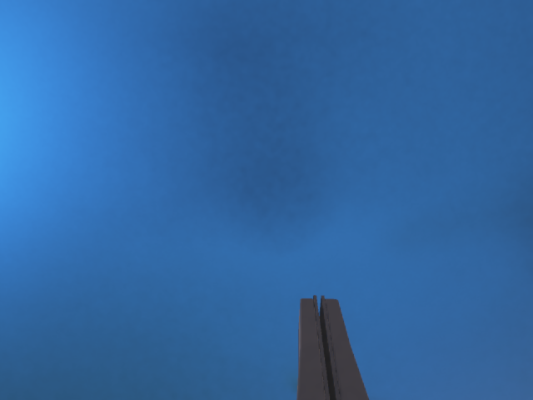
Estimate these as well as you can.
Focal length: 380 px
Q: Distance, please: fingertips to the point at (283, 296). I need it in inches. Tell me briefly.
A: Estimated at 1 inch.
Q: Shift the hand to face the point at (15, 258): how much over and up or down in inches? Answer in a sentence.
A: Shift it 3 inches left and 0 inches up.
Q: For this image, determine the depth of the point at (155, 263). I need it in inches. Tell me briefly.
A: Depth: 4 inches.
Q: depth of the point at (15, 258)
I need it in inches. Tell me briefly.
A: Somewhere near 4 inches.
